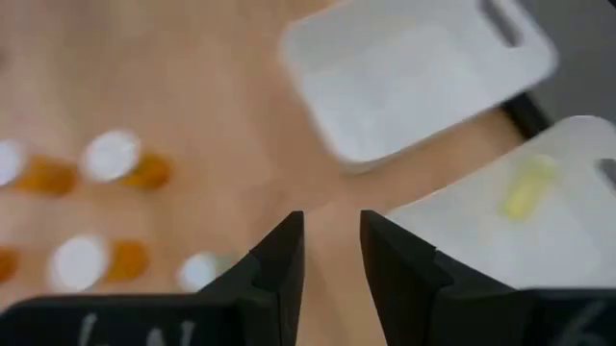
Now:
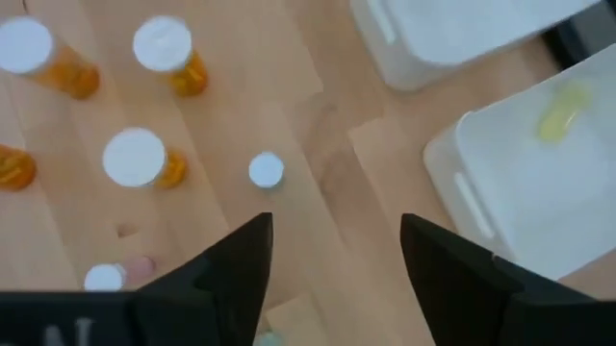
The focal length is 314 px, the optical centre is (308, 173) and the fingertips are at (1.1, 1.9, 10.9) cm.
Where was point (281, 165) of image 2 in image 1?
[213, 266]
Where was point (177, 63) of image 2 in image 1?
[124, 172]
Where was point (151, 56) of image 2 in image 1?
[103, 165]
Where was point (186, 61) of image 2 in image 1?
[131, 170]
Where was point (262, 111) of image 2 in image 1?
[217, 200]
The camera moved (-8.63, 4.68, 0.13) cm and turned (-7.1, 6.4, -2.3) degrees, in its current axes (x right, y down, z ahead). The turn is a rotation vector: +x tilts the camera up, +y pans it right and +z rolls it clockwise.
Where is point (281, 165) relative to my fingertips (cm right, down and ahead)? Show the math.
In image 1: (213, 266)
Lens distortion: small
Corrected for the turn = (213, 266) rotated by (7.1, -6.4, 2.3) degrees = (174, 223)
Shift in x = 174 - 281 = -107 px
Pixels from centre = 174 - 308 = -134 px
Depth = (focal length * move right - pixels from centre * move ahead) / shift = (314 * (-8.63) - (-134) * 0.13) / (-107) = (-2709.82 - (-17.42)) / (-107) = -2692.4 / (-107) = 25.2 cm
Right of the camera = (x - centre x) * depth / focal length = (281 - 308) * 25.2 / 314 = -2.2 cm
Down from the camera = (y - centre y) * depth / focal length = (165 - 173) * 25.2 / 314 = -0.6 cm
From the fingertips = (right, down, depth) - fingertips = (-2.2, -0.6, 25.2) - (1.1, 1.9, 10.9) = (-3.3, -2.5, 14.3) cm
Is that point where the fingertips would close? no
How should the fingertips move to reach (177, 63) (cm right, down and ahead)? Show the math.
In image 1: (124, 172)
Lens distortion: small
Corrected for the turn = (124, 172) rotated by (7.1, -6.4, 2.3) degrees = (72, 122)
Shift in x = 72 - 177 = -105 px
Pixels from centre = 72 - 308 = -236 px
Depth = (focal length * move right - pixels from centre * move ahead) / shift = (314 * (-8.63) - (-236) * 0.13) / (-105) = (-2709.82 - (-30.68)) / (-105) = -2679.14 / (-105) = 25.5 cm
Right of the camera = (x - centre x) * depth / focal length = (177 - 308) * 25.5 / 314 = -10.6 cm
Down from the camera = (y - centre y) * depth / focal length = (63 - 173) * 25.5 / 314 = -8.9 cm
From the fingertips = (right, down, depth) - fingertips = (-10.6, -8.9, 25.5) - (1.1, 1.9, 10.9) = (-11.7, -10.8, 14.6) cm
Is that point where the fingertips would close? no
